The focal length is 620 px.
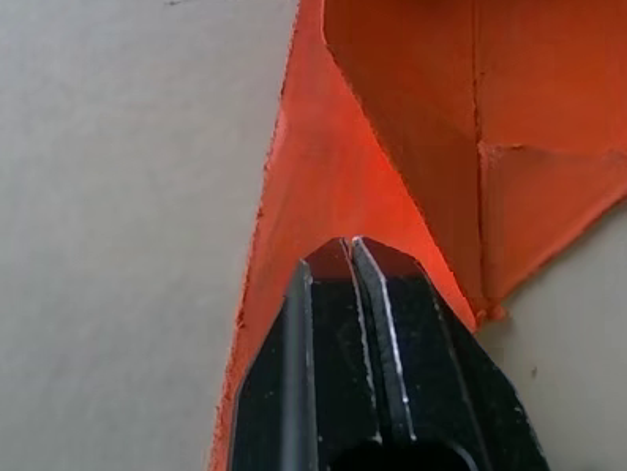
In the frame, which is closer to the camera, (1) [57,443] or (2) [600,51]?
(1) [57,443]

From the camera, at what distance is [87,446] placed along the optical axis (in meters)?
0.087

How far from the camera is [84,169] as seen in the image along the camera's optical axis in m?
0.108

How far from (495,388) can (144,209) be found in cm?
6.5

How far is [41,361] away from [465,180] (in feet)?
0.253

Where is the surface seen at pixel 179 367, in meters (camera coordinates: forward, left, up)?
(0.092, 0.020, -0.019)

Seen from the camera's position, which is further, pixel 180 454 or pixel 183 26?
pixel 183 26

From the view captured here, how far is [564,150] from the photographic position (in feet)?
0.376

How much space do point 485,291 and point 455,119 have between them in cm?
3.5

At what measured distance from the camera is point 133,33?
0.402 feet

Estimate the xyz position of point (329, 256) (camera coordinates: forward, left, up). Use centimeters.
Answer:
(9.4, -0.2, -0.3)

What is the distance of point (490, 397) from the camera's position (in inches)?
2.52

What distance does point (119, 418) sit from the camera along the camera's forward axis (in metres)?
0.089

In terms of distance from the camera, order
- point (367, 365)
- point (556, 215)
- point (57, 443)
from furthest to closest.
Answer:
point (556, 215) → point (57, 443) → point (367, 365)

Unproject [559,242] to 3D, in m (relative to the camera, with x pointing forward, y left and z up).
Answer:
(0.105, -0.041, -0.001)

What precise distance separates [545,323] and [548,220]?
2.0cm

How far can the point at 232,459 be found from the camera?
0.063 metres

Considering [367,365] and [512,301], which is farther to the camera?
[512,301]

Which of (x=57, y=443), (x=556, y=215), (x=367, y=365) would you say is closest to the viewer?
(x=367, y=365)

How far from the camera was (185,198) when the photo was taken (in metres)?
0.106

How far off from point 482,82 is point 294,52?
38 mm

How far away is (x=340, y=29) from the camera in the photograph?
12.4 cm
